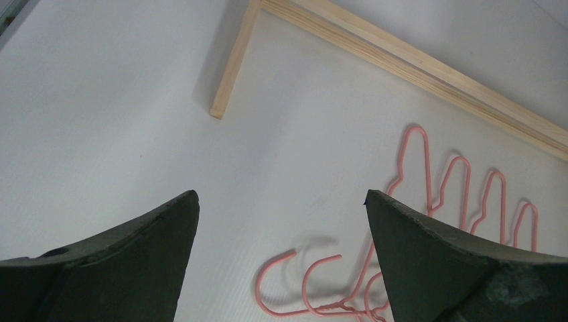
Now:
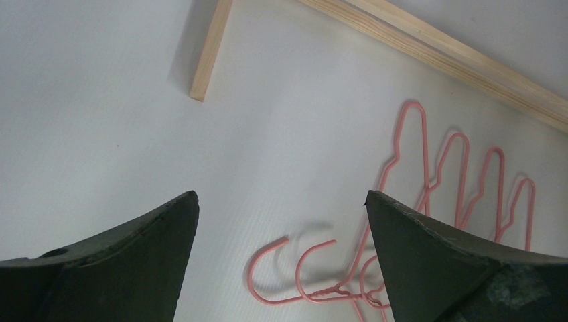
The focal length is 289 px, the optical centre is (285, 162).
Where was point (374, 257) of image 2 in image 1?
[378, 274]
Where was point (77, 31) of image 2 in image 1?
[113, 53]
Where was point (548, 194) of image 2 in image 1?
[550, 220]
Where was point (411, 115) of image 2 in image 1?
[414, 138]
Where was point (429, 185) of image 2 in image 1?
[432, 205]
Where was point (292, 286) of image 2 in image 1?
[298, 298]
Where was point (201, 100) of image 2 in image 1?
[220, 118]
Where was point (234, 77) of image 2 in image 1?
[250, 98]
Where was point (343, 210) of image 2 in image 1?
[348, 226]
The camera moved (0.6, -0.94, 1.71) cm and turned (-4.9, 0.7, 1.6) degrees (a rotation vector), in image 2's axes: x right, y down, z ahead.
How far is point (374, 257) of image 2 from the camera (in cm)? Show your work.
Match in image 1: (378, 274)
Lens distortion: small
With the camera's turn undone = (378, 274) rotated by (4.9, -0.7, -1.6) degrees = (374, 244)
Disparity in y = 244 - 257 = -13 px
Pixels from centre = 244 - 162 = 82 px
Depth = (focal length * move down - pixels from centre * move ahead) / disparity = (289 * (-0.94) - 82 * 1.71) / (-13) = (-271.66 - 140.22) / (-13) = -411.88 / (-13) = 31.7 cm
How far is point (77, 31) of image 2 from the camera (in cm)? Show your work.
Match in image 1: (113, 53)
Lens distortion: small
With the camera's turn undone = (113, 53) rotated by (4.9, -0.7, -1.6) degrees = (98, 28)
Disparity in x = 98 - 77 = 21 px
Pixels from centre = 98 - 285 = -187 px
Depth = (focal length * move right - pixels from centre * move ahead) / disparity = (289 * 0.6 - (-187) * 1.71) / 21 = (173.4 - (-319.77)) / 21 = 493.17 / 21 = 23.5 cm
